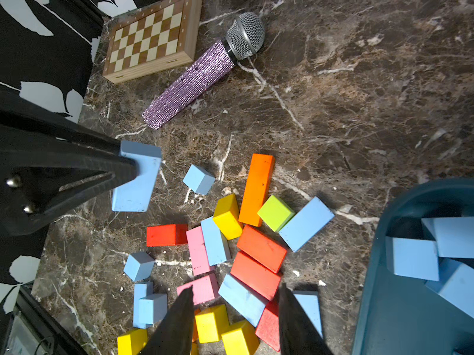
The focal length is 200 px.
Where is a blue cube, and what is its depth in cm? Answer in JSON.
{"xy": [198, 179], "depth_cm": 29.2}
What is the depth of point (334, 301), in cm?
21.8
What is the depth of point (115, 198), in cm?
14.3
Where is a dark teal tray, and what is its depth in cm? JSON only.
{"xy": [407, 322], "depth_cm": 18.6}
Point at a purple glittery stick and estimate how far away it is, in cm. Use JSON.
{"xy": [214, 64], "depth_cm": 30.4}
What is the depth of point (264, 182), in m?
0.260
